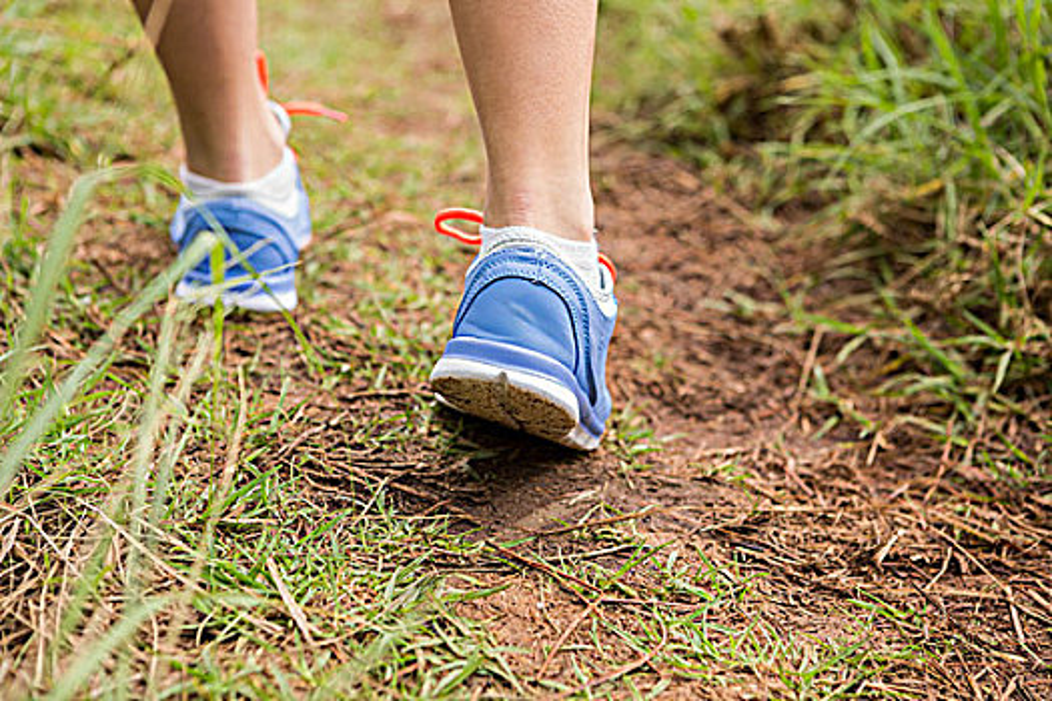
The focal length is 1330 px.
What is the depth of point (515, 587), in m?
0.632
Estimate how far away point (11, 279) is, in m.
0.781
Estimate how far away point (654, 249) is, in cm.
100.0
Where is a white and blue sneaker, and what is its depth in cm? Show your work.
Pixel: (251, 231)
Opposite edges: (225, 303), (299, 103)
Size in pixels = sqrt((299 - 225)^2 + (303 - 103)^2) = 213 px
Physical size: about 13.0 cm
Depth = focal length * physical size / size in pixels = 1330 * 13.0 / 213 = 81.2 cm
